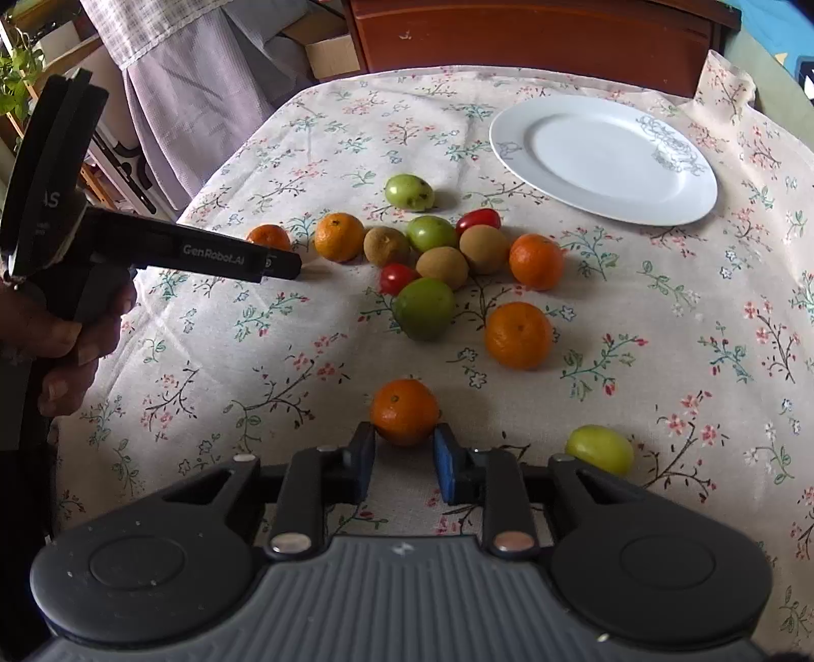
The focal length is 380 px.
[request] Is it false that the brown round fruit near x=445, y=263 is closer to the camera than the tangerine near x=405, y=412?
a. no
b. yes
[reply] b
[request] Ranked by vertical place in the image, with rank 1 nearest the top edge, which of the green fruit near x=425, y=304 or the tangerine near x=405, y=412 has the higher-numbered rank?
a. the green fruit
b. the tangerine
[reply] b
